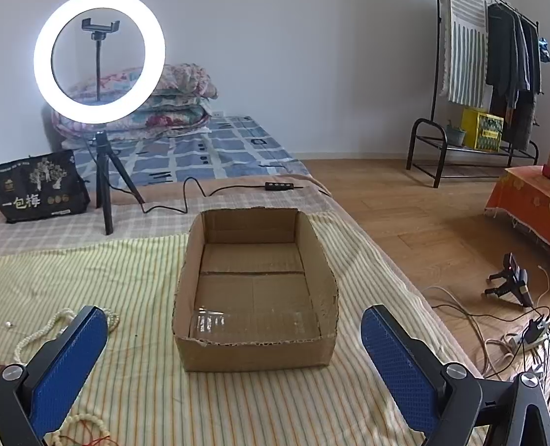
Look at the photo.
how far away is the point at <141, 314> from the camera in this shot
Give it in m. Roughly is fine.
0.35 m.
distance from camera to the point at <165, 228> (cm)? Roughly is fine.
54 cm.
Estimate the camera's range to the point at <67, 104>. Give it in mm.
435 mm.
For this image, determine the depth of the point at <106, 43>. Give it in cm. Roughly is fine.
126 cm.
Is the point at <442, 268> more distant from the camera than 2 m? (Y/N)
N.
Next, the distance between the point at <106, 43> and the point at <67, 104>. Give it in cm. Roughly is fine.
124 cm.
